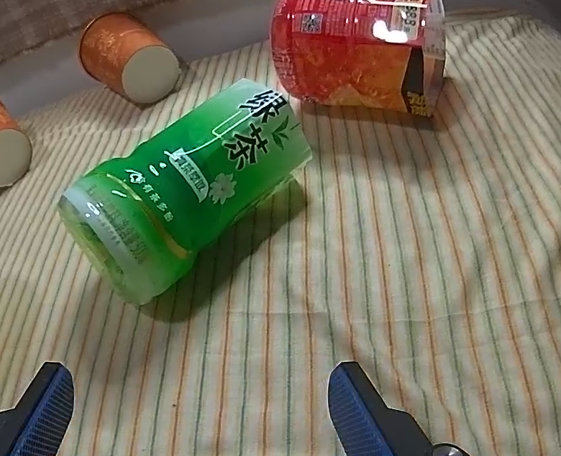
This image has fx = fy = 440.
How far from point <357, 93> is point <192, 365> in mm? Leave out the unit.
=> 176
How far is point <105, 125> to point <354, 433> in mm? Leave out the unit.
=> 324
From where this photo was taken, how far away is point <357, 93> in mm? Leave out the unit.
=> 251
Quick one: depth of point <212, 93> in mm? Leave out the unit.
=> 336
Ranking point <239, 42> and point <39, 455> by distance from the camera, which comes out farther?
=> point <239, 42>
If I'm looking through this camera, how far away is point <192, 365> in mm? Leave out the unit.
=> 183
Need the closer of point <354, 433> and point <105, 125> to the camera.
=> point <354, 433>
